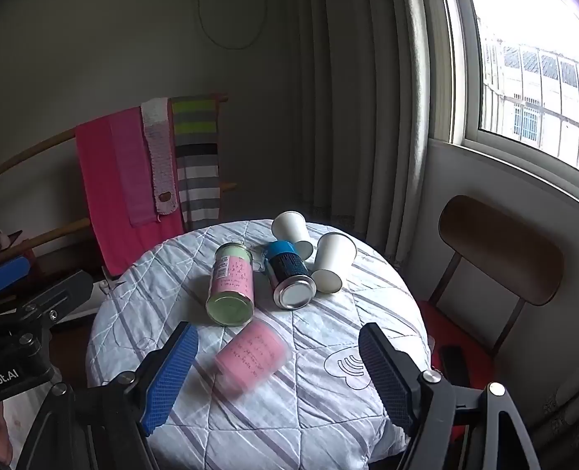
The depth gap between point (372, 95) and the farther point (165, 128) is 16.6 centimeters.
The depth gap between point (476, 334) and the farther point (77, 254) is 48.5 centimeters.
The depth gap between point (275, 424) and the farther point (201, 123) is 89.3 centimeters.
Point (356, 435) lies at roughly 20.6 centimeters from the camera.
